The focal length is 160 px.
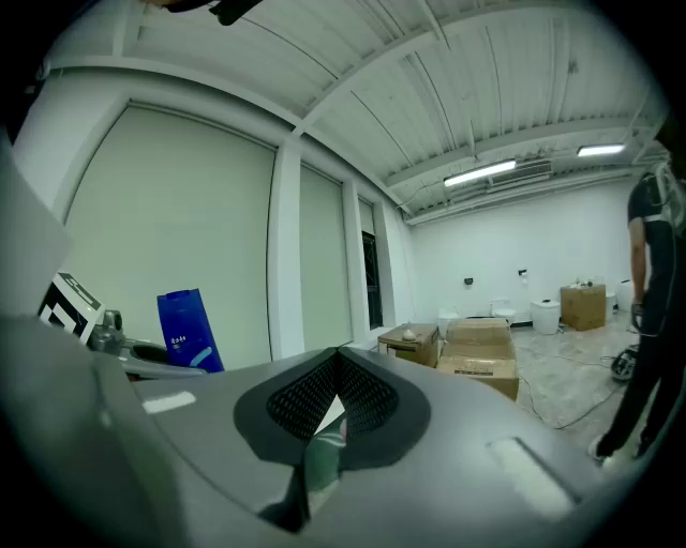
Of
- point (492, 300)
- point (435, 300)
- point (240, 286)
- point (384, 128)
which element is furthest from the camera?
point (435, 300)

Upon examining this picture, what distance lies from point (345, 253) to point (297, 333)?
114.0cm

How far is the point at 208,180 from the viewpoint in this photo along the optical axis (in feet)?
3.034

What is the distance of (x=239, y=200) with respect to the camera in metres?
1.112

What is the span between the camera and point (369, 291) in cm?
245.6

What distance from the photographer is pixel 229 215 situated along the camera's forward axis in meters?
1.051

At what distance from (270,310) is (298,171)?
4.215ft

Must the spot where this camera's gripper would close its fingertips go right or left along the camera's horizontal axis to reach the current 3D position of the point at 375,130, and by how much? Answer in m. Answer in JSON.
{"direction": "right", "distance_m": 0.397}

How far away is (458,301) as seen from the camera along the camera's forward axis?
285.9cm

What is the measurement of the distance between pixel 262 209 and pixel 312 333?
3.930ft

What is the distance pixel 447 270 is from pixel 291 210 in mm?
3217

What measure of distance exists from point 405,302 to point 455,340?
61.26 inches

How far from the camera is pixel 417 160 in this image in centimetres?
202.5

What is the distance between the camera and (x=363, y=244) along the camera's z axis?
100.76 inches

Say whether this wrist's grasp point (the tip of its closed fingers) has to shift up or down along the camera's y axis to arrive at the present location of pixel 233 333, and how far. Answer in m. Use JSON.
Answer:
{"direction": "down", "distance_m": 0.393}

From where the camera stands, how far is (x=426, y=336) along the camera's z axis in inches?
55.18

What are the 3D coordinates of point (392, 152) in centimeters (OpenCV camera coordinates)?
(69.4, -162.5, 190.6)

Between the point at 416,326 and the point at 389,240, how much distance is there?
1.427m

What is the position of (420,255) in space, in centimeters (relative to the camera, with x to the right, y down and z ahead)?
(176.5, -32.5, 345.4)

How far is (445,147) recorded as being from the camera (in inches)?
67.63

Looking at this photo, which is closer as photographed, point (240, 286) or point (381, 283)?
point (240, 286)

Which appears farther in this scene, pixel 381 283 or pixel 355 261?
pixel 381 283

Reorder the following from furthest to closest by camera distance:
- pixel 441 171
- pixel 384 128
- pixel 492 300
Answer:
pixel 492 300 > pixel 441 171 > pixel 384 128

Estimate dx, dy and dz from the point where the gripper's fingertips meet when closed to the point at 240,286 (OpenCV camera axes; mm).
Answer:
(-734, 69, 955)

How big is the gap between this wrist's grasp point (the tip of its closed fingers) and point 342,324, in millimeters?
1731

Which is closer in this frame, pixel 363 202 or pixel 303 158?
pixel 303 158

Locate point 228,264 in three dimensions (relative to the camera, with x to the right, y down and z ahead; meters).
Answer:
(-0.809, -0.033, 1.016)
